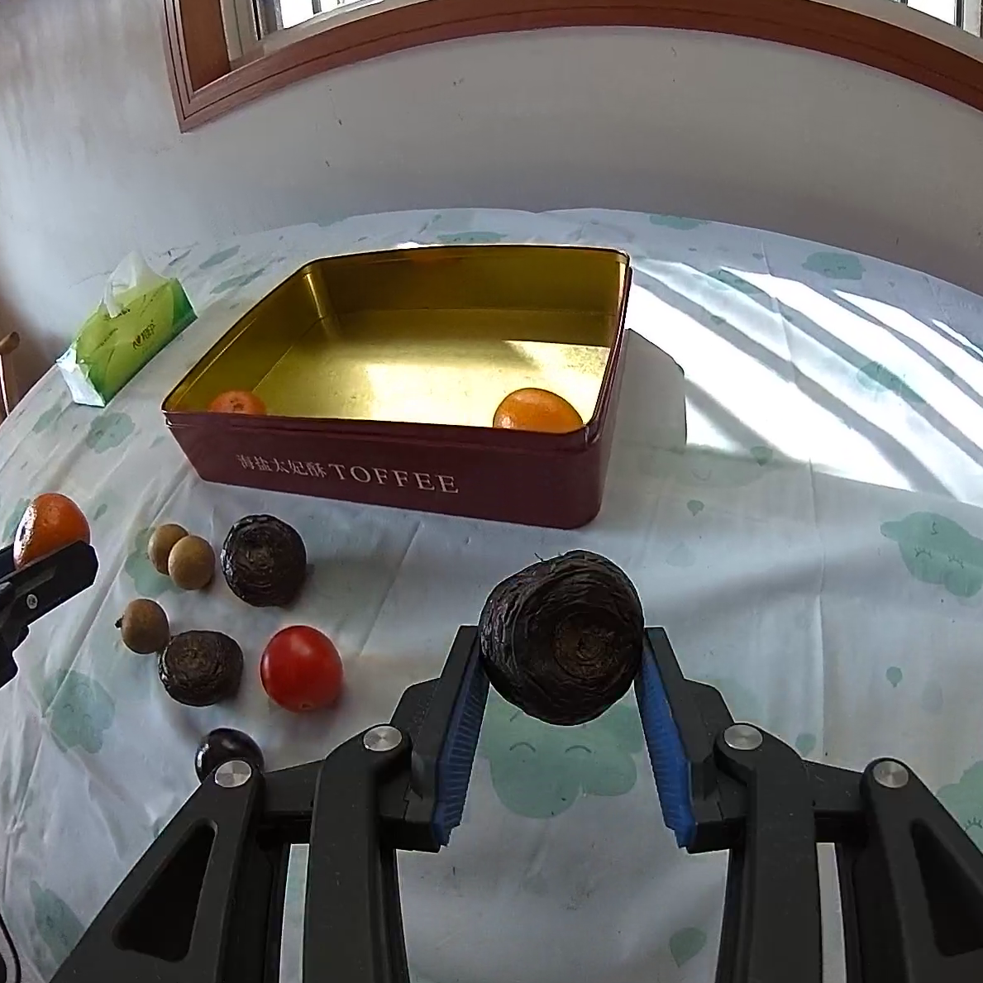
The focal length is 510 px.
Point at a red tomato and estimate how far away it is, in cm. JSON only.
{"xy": [301, 666], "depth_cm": 14.8}
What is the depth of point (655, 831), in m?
0.135
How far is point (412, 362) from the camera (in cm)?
29.5
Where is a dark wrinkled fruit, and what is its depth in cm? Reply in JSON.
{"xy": [561, 635], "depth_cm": 10.6}
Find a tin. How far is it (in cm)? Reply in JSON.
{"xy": [398, 472], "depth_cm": 20.1}
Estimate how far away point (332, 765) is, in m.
0.067
